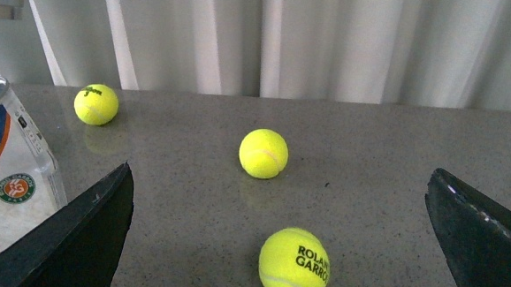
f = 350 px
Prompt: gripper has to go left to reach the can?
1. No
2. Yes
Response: 2.

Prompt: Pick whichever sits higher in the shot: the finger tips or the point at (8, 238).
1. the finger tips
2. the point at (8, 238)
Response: 1.

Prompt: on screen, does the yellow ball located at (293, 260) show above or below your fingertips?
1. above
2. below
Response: 2.

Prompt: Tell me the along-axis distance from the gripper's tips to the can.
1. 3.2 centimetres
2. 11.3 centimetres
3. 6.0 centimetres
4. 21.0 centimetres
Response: 2.

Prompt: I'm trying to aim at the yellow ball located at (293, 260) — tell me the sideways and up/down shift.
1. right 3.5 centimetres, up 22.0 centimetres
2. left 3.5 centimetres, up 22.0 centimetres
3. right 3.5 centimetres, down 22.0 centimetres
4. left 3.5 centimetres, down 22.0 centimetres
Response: 3.

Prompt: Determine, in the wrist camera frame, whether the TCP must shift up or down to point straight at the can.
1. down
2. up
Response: 1.

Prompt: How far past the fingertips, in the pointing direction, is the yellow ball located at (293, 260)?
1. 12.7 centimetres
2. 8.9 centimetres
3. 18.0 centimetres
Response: 1.

